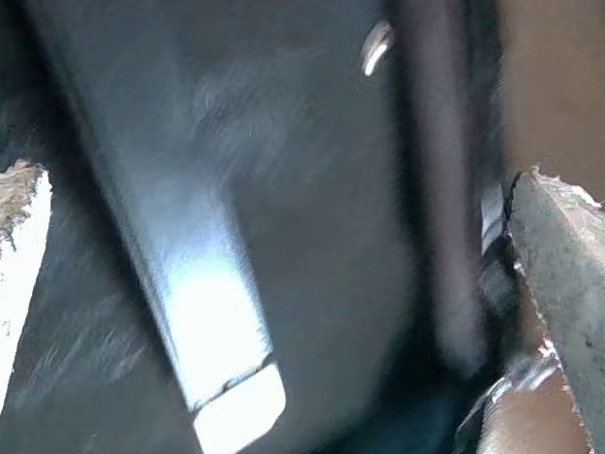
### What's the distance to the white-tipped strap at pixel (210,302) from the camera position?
35.7 cm

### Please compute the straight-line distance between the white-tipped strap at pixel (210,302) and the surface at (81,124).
12.9 cm

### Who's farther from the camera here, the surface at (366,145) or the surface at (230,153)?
The surface at (366,145)

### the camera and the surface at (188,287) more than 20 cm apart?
Yes

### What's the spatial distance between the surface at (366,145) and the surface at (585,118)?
19.5 cm

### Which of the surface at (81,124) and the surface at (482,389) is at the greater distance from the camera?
The surface at (482,389)

